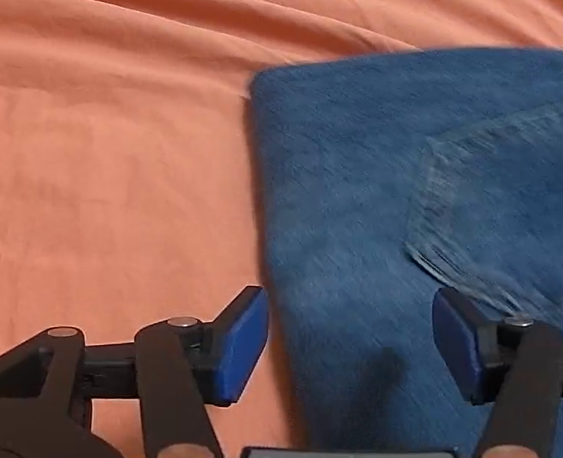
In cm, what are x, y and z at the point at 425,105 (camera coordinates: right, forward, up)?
(7.2, 26.2, 6.2)

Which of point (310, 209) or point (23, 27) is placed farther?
point (23, 27)

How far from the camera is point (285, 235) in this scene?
0.758 ft

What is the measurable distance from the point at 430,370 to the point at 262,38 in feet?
0.736

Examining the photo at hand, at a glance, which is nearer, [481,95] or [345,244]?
[345,244]

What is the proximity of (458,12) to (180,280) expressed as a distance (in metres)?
0.284

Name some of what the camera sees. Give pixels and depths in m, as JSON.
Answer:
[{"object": "orange bed cover", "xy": [52, 43], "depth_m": 0.295}]

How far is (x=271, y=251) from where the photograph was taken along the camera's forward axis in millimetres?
230

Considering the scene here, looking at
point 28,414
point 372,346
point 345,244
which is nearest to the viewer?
point 28,414

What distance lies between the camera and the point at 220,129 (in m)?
0.283

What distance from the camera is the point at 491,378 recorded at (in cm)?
9.7

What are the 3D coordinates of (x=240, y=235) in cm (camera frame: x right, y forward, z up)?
(-1.8, 24.7, -0.3)

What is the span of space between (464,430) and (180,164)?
177 mm

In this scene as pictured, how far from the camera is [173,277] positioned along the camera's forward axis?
0.759 feet

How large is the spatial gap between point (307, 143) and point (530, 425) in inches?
8.12

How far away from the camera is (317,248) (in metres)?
0.227

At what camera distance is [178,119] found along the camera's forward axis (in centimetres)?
28.2

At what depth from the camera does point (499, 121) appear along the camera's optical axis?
0.256 metres
